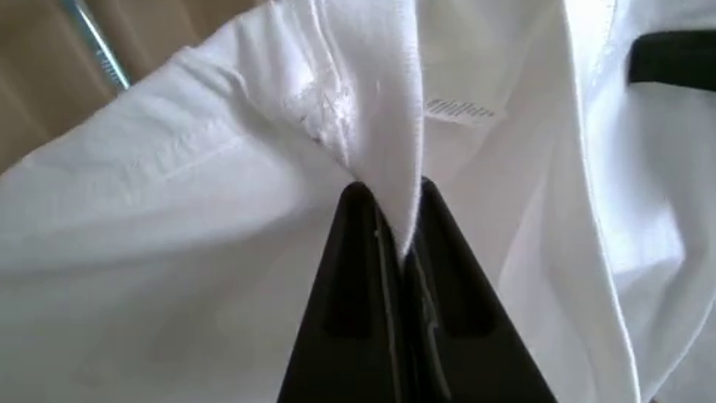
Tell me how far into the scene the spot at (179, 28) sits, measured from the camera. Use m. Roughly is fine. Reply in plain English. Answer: The spot at (179, 28) sits about 0.65 m away.
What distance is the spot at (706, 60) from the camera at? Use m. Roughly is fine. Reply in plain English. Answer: Maybe 0.19 m.
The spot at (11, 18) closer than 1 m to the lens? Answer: yes
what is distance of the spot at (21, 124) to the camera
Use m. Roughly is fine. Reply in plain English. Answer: It's about 0.61 m away.
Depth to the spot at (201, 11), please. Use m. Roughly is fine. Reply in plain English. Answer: 0.65 m or so.
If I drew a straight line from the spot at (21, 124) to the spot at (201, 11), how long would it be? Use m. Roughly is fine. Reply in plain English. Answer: Straight line: 0.27 m.
